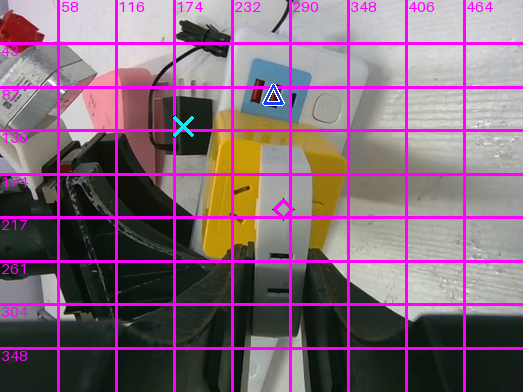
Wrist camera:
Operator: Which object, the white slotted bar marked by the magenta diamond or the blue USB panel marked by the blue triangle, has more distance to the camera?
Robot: That would be the blue USB panel.
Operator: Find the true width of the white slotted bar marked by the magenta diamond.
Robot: That'd be about 1.6 cm.
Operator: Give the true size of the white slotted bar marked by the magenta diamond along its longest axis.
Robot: Around 6.8 cm long.
